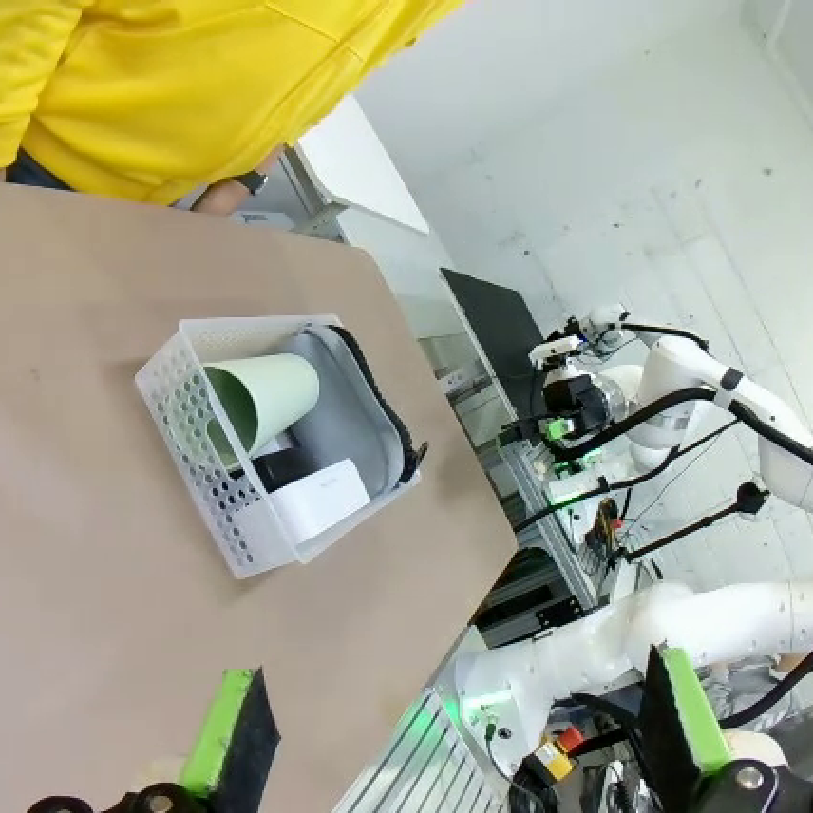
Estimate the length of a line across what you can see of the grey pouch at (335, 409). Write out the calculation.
Physical size ≈ 18.5 cm
Opposite edges: (293, 337), (385, 493)
Apparent size = √((385 − 293)² + (493 − 337)²) = 181 px
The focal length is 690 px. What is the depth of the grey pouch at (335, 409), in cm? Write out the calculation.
Distance from the camera = focal length × physical size ÷ apparent size = 690 × 18.5 ÷ 181 = 70.5 cm
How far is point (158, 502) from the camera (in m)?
0.516
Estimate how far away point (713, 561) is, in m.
2.907
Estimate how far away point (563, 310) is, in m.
2.921
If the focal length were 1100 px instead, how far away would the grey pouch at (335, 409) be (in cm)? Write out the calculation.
Distance from the camera = focal length × physical size ÷ apparent size = 1100 × 18.5 ÷ 181 = 112.4 cm
